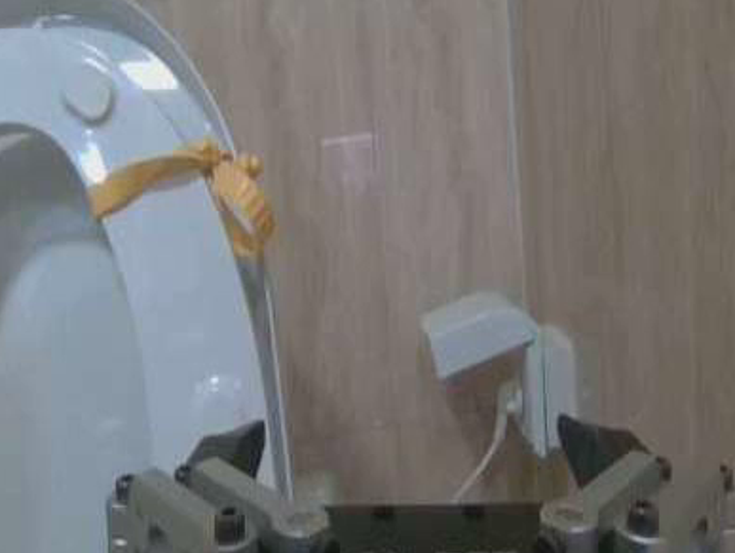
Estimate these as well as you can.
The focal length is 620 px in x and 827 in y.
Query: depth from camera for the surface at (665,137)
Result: 0.480 m.
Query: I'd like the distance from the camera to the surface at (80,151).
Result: 0.438 m.
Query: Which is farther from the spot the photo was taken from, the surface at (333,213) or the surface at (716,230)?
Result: The surface at (333,213).
